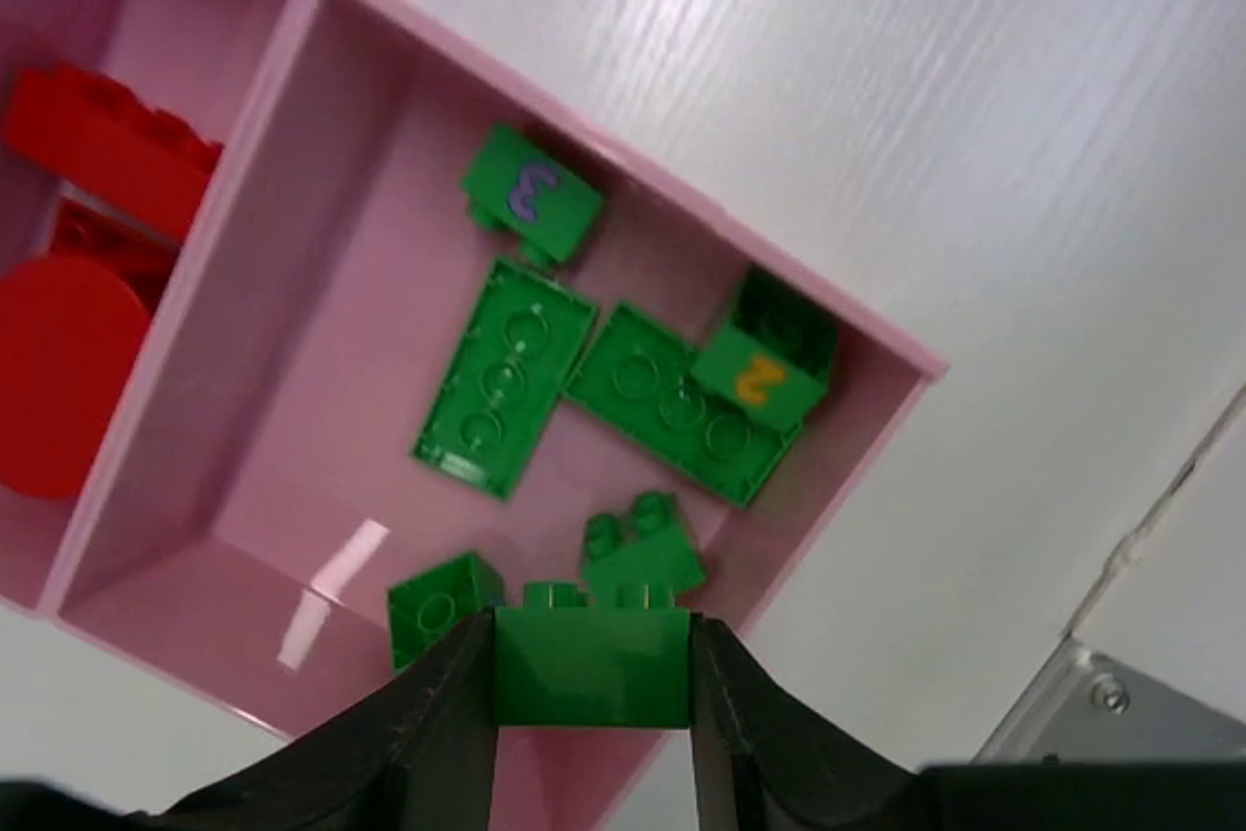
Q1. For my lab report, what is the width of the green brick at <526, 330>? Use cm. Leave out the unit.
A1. 3.2

